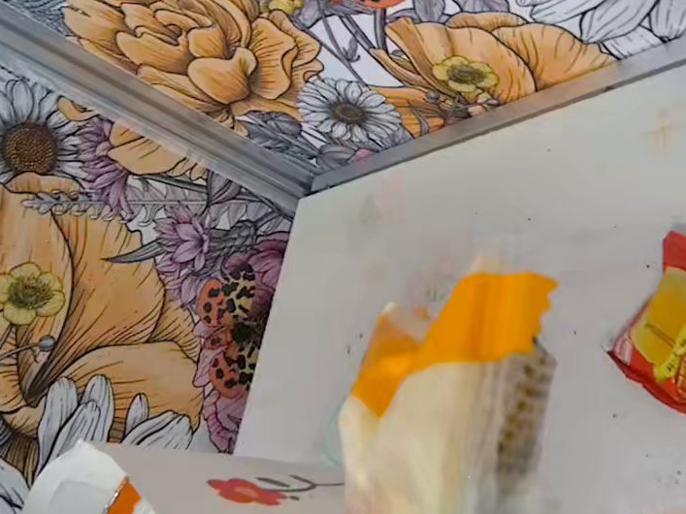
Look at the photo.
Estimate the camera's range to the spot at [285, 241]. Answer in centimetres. 92.8 cm
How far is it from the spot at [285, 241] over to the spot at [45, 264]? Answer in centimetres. 29.2 cm
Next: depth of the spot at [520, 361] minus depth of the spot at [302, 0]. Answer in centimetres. -49.2 cm
